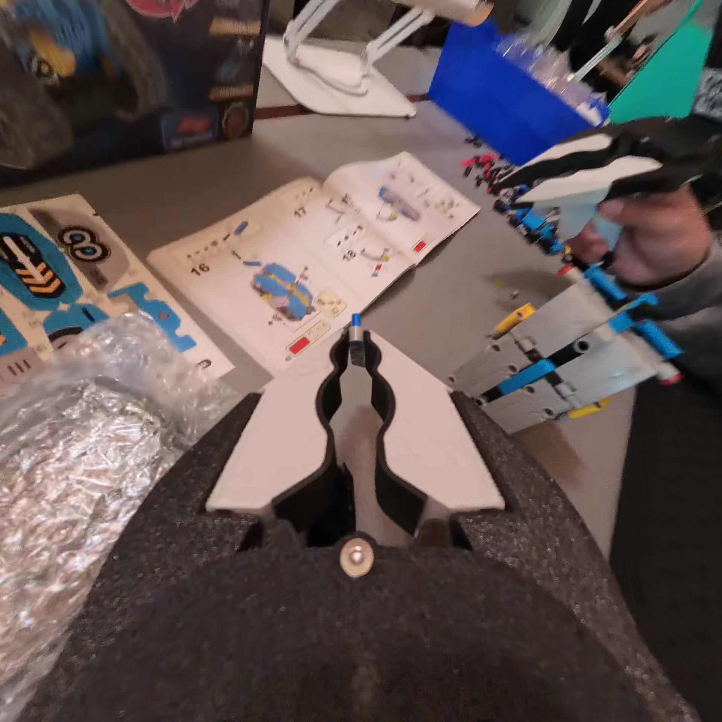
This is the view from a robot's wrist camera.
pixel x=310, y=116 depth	0.373m.
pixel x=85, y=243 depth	0.194m.
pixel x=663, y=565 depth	0.206m.
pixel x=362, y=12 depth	2.821m.
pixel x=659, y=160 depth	0.236m.
